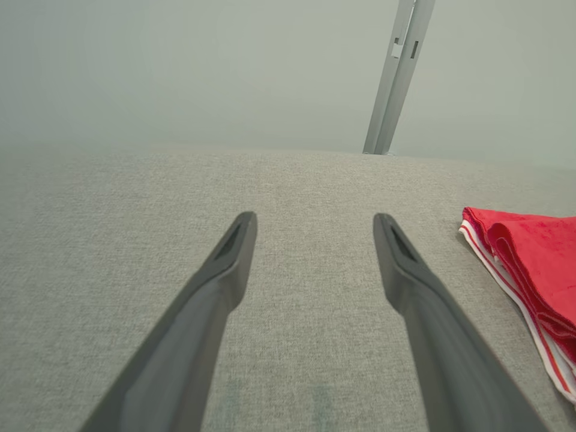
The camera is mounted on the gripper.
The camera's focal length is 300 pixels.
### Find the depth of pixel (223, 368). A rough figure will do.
17 cm.

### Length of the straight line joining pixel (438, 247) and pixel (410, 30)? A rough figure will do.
55 cm.

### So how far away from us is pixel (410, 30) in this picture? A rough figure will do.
58 cm.

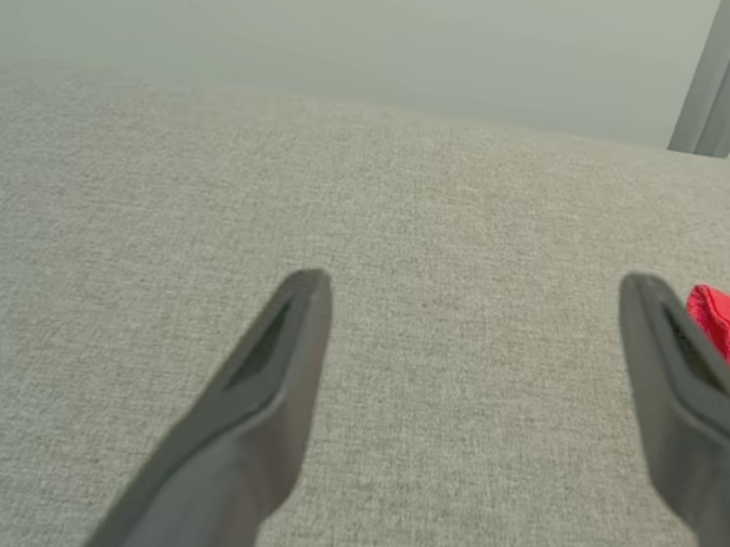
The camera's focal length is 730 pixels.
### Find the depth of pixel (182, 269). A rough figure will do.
29 cm.

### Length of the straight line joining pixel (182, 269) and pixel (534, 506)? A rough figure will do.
16 cm.

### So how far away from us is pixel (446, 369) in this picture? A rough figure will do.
25 cm.

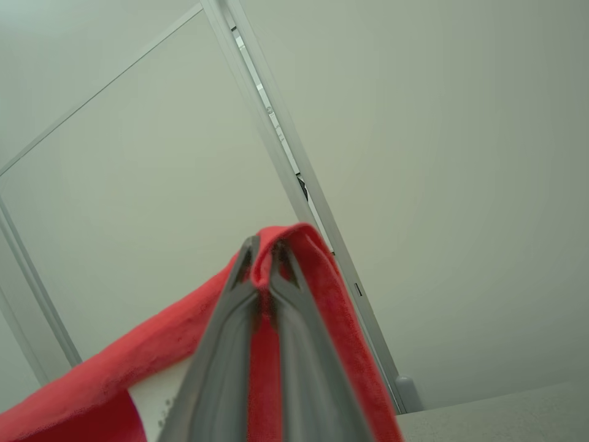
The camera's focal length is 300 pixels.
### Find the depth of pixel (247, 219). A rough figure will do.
74 cm.

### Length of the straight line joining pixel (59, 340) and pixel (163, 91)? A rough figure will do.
88 cm.

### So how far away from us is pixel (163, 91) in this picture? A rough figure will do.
71 cm.

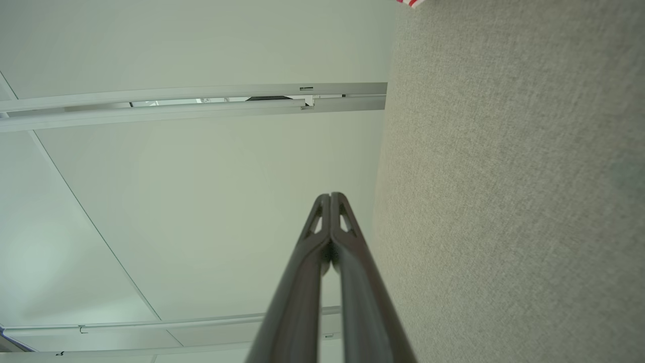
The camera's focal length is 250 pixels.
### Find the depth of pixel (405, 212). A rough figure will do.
31 cm.

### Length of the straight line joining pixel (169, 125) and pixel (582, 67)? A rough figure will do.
79 cm.

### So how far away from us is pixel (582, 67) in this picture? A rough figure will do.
11 cm.

